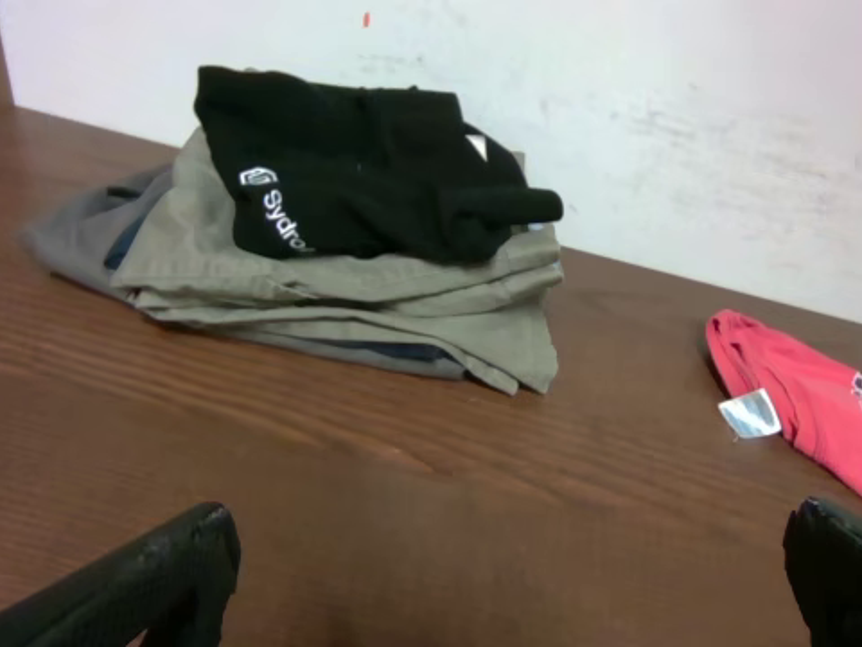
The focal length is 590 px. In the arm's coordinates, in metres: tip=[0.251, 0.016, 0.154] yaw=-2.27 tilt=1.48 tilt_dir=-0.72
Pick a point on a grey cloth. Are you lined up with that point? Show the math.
Grey cloth: pixel (69, 241)
Where the gripper would land if it went straight down: below the image
Gap right in the image ≈ -0.259 m
Gap up in the image ≈ 0.277 m
Image right, in the arm's axes = (cos(yaw), sin(yaw)) = (cos(-2.27), sin(-2.27)) = (-0.644, -0.765)
Image up, in the arm's axes = (-sin(yaw), cos(yaw)) = (0.765, -0.644)
Move = gap right × image right + gap up × image up = -0.259 × (-0.644, -0.765) + 0.277 × (0.765, -0.644) = (0.379, 0.020) m
Target = tip + move = (0.251, 0.016) + (0.379, 0.020) = (0.630, 0.036) m
Distance to move = √(0.379² + 0.020²) = 0.380 m
Lined up (within 0.02 m)? 0.380 ≥ 0.02, so no
